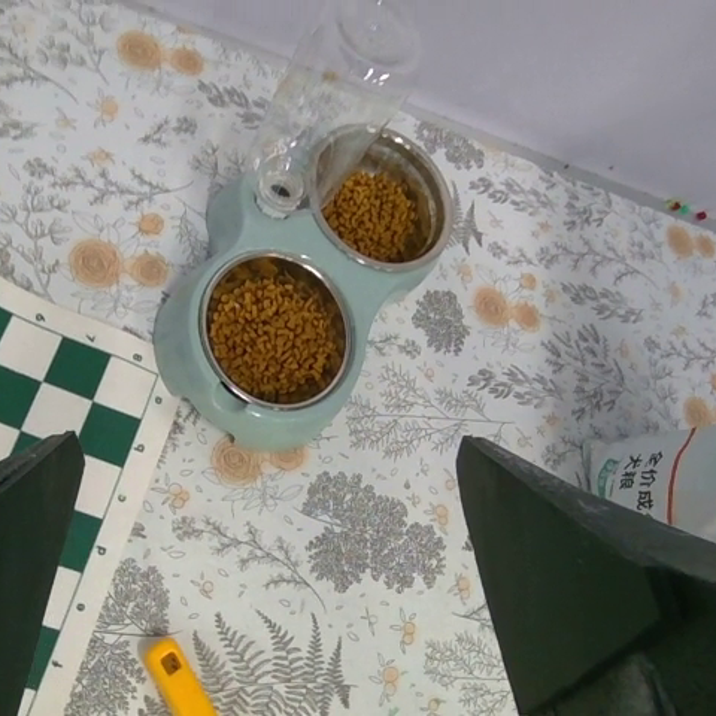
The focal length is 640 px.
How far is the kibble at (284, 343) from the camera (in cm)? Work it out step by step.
Real span ≈ 11.0 cm
Endpoints: (213, 293), (333, 377)
Span in pixels = √((333 - 213)² + (377 - 293)²) = 146 px
Depth = focal length × real span / span in pixels = 640 × 11.0 / 146 = 48.2 cm
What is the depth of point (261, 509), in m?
0.480
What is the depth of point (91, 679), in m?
0.413
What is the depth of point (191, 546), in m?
0.456
